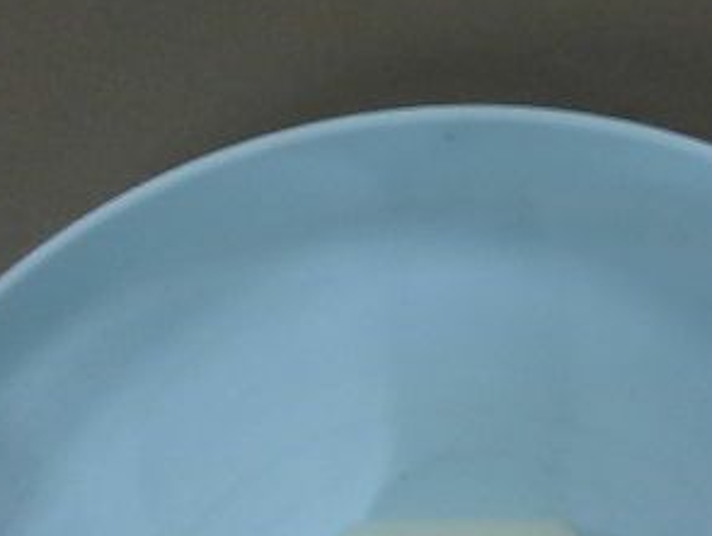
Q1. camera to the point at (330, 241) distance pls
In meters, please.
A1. Somewhere near 0.157 meters.

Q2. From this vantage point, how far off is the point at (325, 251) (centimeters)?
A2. Roughly 15.8 centimeters from the viewpoint.

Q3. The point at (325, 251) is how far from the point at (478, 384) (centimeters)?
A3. Somewhere around 2.9 centimeters.

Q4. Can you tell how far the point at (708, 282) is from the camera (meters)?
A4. About 0.154 meters from the camera.

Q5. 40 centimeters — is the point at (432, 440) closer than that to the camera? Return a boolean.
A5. true

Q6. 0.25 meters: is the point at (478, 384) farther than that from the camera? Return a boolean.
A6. false

